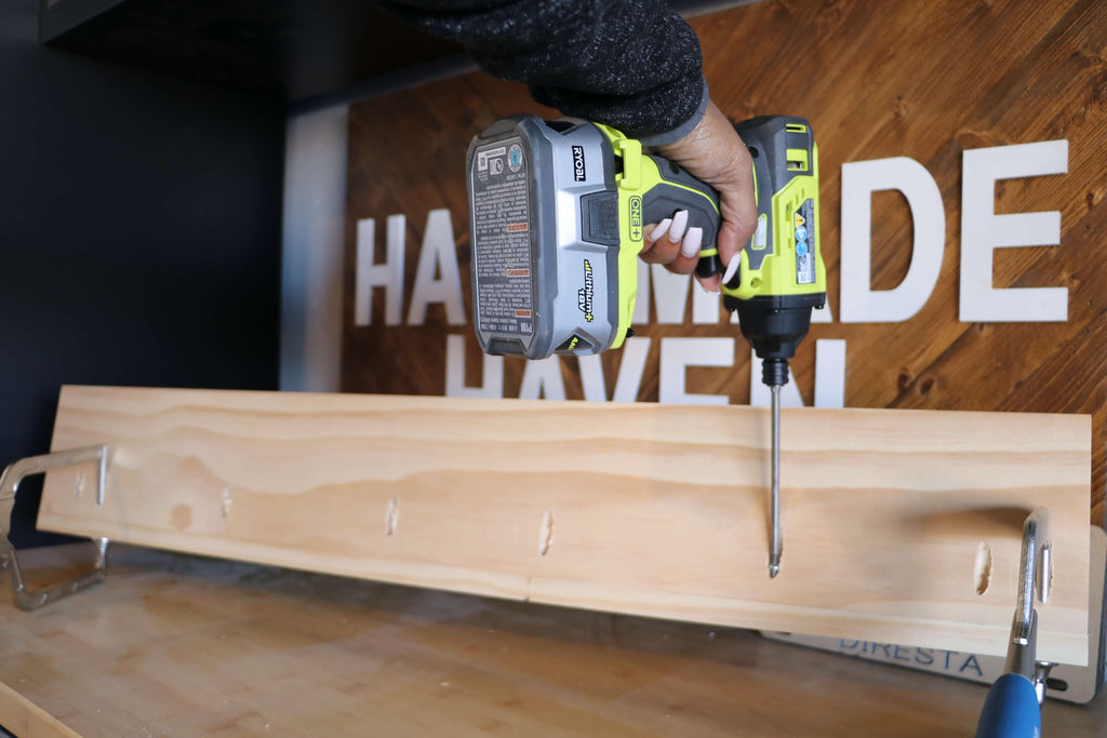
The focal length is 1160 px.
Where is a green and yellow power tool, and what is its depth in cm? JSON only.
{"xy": [599, 235], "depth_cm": 66.2}
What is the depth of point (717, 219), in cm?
79.0
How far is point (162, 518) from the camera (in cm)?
108.6
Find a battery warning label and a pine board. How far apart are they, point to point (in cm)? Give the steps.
Battery warning label: at (503, 239), depth ≈ 66.1 cm
Pine board: at (604, 502), depth ≈ 88.2 cm
Gap in the image plane ≈ 18.9 cm
Depth gap = 88.2 − 66.1 = 22.1 cm
Total distance = √(gap in the image plane² + depth gap²) = √(18.9² + 22.1²) = 29.1 cm
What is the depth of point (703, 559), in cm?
84.2
